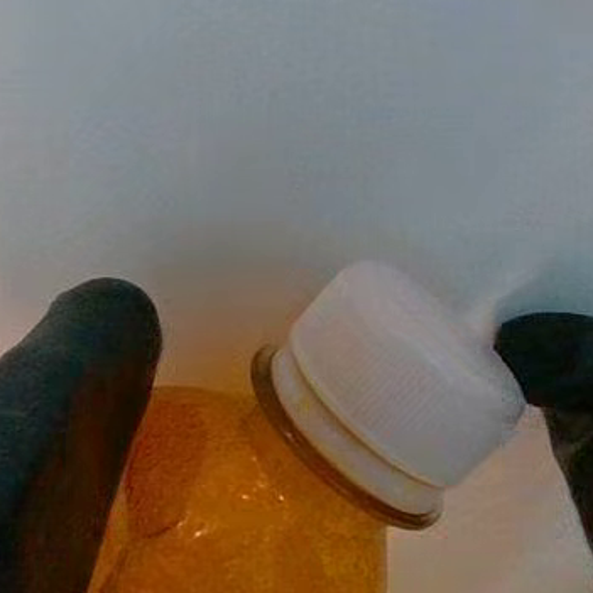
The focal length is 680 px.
Width of the white cap near (x=404, y=397) please. In m, please.
0.028 metres
For this image, determine the depth of the bottle near (x=239, y=587). In m, please.
0.078 metres
Roughly how far is the bottle near (x=239, y=587) from the white cap near (x=404, y=397) in the actual scene, in m?
0.029 metres
